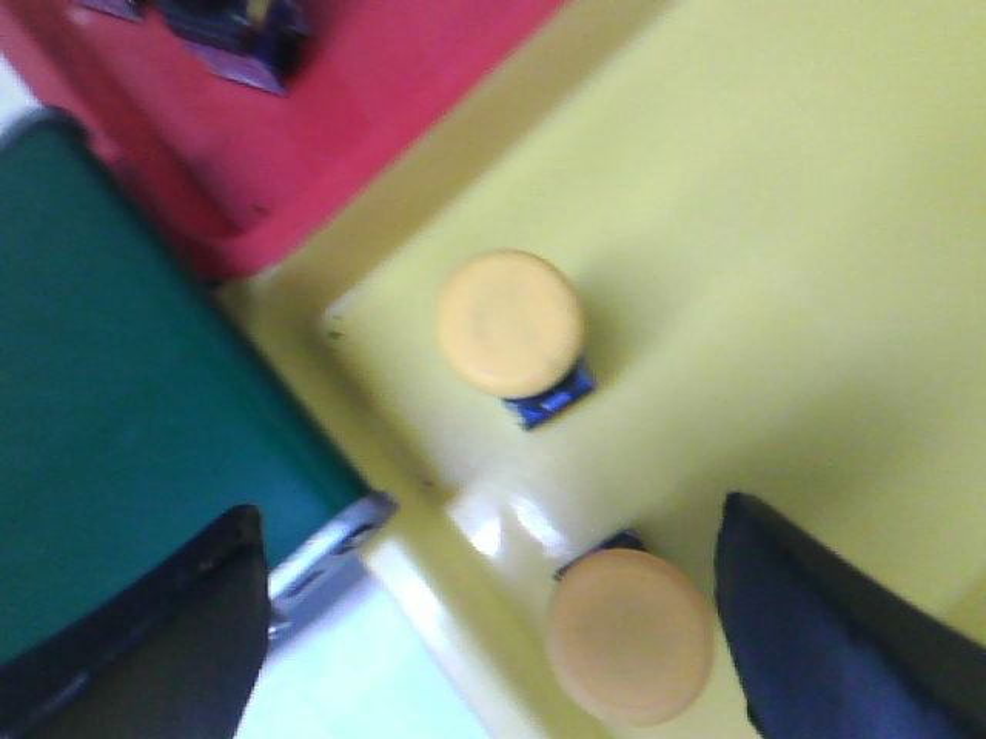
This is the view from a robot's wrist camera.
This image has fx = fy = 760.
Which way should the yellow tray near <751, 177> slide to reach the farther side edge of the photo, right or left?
Left
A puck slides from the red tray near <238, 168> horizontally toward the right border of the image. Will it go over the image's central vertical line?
Yes
